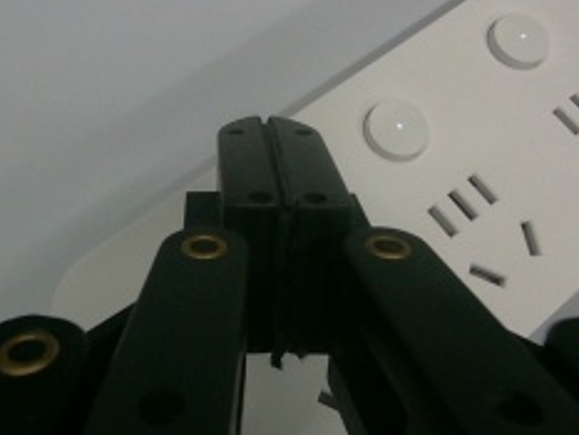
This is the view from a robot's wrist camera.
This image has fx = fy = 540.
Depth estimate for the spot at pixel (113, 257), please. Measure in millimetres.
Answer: 109mm
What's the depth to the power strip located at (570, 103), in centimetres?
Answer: 14cm
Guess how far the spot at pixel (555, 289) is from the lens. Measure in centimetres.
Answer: 12cm
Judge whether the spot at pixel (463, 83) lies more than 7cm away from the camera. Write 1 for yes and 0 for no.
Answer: 1
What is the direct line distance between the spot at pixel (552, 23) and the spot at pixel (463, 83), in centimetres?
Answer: 3cm
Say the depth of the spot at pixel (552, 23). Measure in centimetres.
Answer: 14cm
